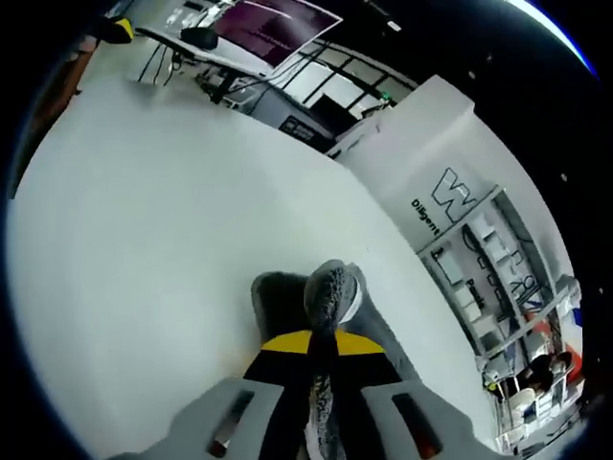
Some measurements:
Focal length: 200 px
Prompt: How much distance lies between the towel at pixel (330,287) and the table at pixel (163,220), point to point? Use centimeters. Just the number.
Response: 15.2

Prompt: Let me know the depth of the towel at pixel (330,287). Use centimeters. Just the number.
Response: 11.6

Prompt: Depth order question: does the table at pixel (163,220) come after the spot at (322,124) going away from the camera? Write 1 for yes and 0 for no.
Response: 0

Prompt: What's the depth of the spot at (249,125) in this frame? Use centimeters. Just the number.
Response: 44.4

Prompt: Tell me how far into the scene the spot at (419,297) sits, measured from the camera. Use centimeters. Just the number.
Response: 51.6

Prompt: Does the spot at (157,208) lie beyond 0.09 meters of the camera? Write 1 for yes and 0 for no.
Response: 1

